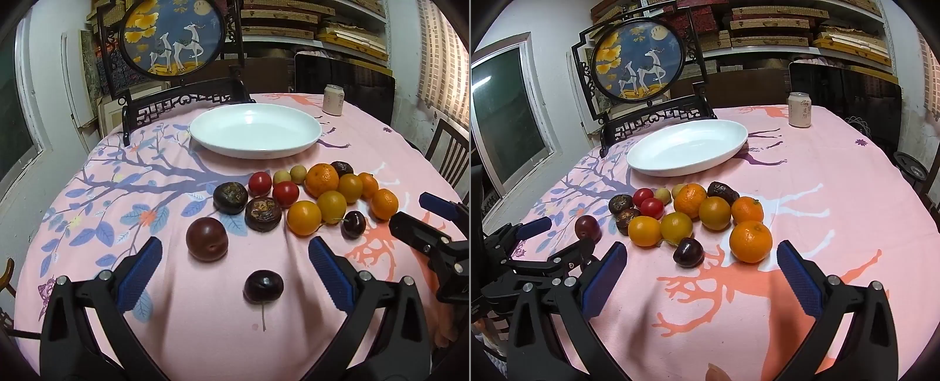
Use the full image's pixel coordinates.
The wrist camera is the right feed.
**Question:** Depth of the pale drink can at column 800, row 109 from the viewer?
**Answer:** about 37.6 cm

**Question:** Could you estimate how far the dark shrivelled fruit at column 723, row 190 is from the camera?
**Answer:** about 21.1 cm

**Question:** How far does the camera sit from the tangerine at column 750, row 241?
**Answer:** about 15.0 cm

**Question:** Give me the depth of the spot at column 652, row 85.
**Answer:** about 48.6 cm

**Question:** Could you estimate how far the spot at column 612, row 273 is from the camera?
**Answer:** about 8.7 cm

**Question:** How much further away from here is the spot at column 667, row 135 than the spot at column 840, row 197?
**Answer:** about 25.8 cm

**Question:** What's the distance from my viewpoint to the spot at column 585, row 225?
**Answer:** about 20.7 cm

